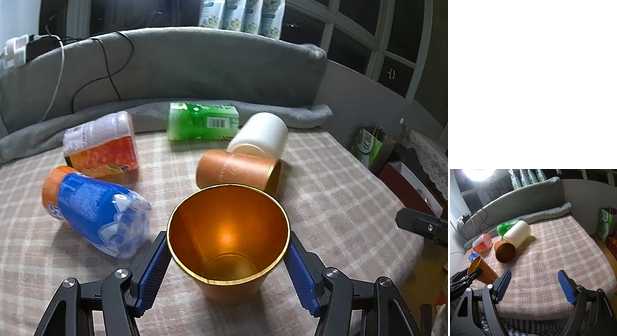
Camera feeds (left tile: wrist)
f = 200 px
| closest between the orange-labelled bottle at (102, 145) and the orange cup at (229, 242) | the orange cup |
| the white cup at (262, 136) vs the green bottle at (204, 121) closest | the white cup |
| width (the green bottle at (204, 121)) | 6.3cm |
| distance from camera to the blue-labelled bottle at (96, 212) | 13.4cm |
